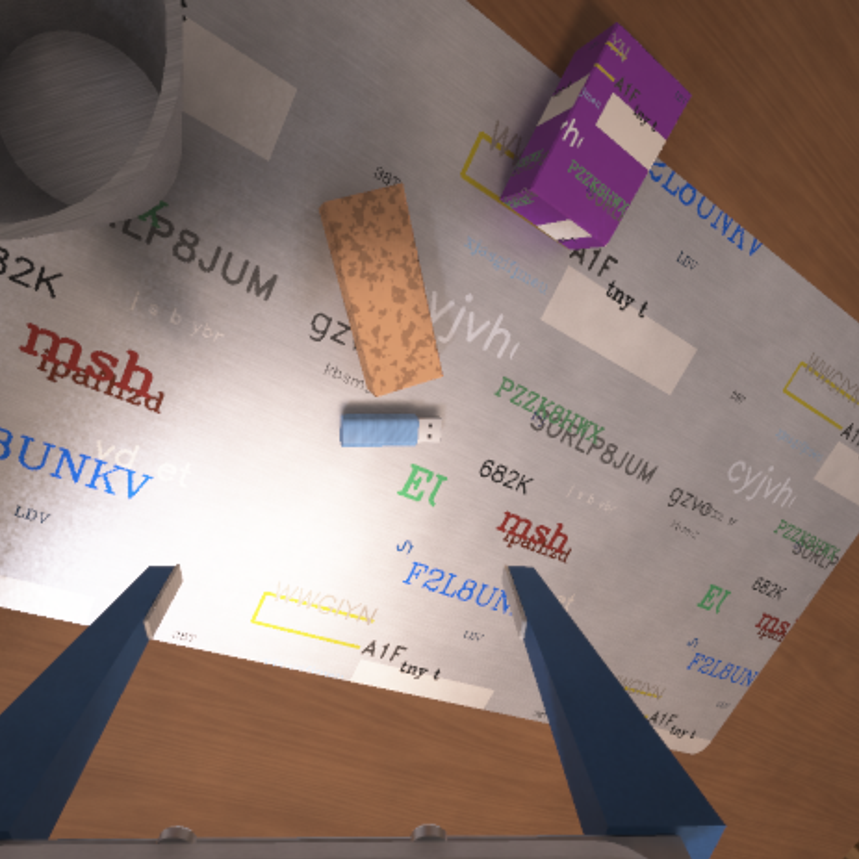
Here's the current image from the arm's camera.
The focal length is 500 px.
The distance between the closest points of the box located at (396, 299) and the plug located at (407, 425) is 11 mm.
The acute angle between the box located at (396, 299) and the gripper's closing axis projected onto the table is 75 deg.
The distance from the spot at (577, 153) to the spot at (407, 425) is 126 mm.
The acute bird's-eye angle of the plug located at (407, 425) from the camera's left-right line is 5 deg.
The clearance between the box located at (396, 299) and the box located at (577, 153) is 46 mm.
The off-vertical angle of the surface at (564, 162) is 90 deg.
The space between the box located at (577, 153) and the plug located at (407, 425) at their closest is 95 mm.
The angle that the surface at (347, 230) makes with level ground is 0 deg.
